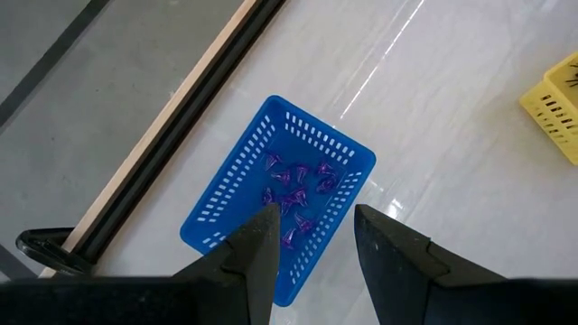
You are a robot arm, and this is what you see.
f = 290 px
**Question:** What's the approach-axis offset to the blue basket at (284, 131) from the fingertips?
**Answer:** 20.8 centimetres

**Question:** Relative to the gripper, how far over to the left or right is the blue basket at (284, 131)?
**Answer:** 1.9 centimetres to the left

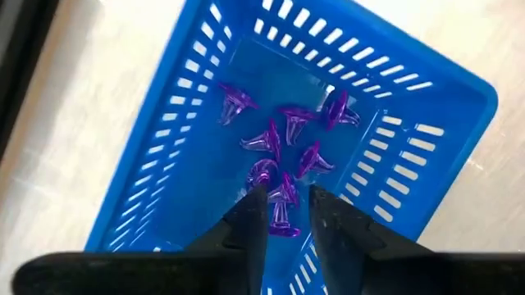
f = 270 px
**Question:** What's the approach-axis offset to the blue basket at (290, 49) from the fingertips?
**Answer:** 4.2 centimetres

